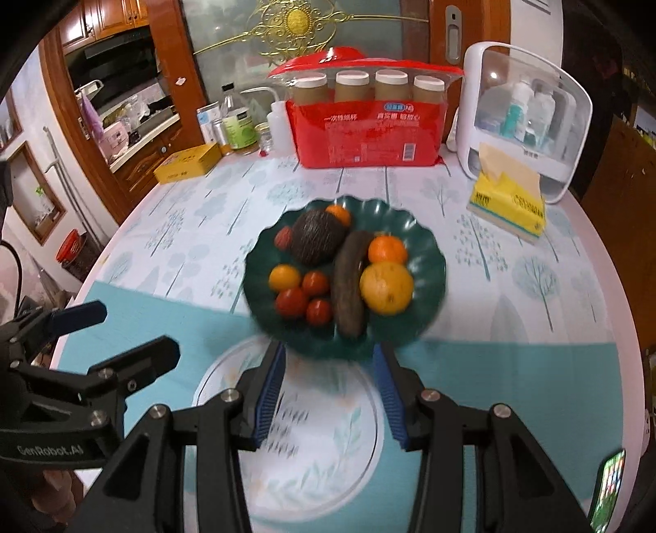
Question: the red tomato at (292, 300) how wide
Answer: 1.4 inches

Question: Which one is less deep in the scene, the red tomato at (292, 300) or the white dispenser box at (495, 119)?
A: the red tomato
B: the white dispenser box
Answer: A

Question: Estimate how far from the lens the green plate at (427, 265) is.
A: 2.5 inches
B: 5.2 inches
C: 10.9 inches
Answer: C

